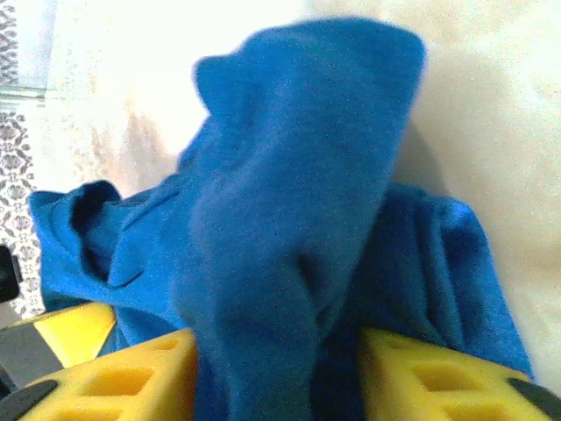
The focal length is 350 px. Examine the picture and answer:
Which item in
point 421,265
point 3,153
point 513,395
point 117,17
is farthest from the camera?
point 3,153

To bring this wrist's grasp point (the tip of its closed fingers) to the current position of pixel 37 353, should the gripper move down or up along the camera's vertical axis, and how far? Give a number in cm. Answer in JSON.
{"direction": "down", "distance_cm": 4.4}

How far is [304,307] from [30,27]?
65.5 centimetres

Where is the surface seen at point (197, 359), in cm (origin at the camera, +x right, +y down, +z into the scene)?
(-2.1, 3.6, 8.5)

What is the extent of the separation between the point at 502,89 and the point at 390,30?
27 millimetres

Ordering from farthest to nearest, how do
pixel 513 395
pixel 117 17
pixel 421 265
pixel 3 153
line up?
pixel 3 153 > pixel 117 17 > pixel 421 265 > pixel 513 395

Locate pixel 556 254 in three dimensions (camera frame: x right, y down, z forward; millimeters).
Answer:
(54, 8, 66)

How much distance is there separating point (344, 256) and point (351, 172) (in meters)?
0.018

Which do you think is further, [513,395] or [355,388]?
[355,388]

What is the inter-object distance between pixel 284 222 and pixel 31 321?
0.204 m

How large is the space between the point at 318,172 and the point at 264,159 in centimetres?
1.2

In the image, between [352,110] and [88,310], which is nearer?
[352,110]

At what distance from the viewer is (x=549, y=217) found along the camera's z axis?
66mm

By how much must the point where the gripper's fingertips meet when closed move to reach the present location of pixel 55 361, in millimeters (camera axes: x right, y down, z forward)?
(-129, 49, 101)

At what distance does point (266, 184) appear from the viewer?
7.2cm

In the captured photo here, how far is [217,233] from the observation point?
0.073m

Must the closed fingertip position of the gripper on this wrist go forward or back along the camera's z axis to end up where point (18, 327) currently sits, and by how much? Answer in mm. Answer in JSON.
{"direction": "forward", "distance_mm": 103}

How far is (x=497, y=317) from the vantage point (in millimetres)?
73

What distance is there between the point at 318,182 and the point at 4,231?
77.6cm

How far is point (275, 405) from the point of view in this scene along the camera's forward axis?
0.220 feet

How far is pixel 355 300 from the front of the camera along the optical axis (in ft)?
0.286

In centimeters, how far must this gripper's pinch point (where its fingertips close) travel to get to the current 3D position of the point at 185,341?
2.7

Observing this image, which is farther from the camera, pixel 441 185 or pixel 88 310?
pixel 88 310

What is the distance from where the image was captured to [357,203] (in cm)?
7.2

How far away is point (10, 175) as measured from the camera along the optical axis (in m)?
0.658

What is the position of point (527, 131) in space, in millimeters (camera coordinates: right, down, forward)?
(49, -16, 67)

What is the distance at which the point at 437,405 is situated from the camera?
0.057 meters
